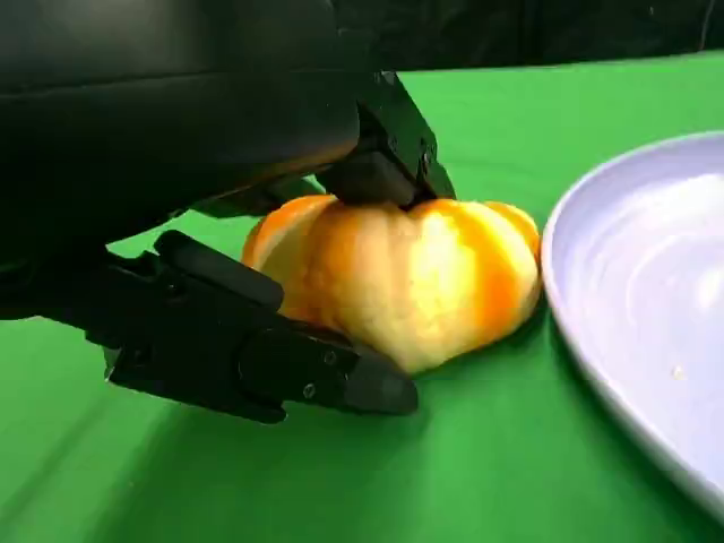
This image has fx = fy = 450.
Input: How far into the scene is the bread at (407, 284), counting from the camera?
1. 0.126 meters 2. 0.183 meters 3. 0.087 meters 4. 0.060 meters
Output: 1.
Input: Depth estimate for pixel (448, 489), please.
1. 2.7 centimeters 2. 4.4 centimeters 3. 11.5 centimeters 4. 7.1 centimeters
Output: 3.
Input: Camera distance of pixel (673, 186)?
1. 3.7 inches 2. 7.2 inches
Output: 2.
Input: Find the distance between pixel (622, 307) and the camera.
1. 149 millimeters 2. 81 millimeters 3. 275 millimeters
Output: 1.
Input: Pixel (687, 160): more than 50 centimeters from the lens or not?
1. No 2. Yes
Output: 1.
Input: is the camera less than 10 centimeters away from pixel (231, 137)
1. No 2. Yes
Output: 2.
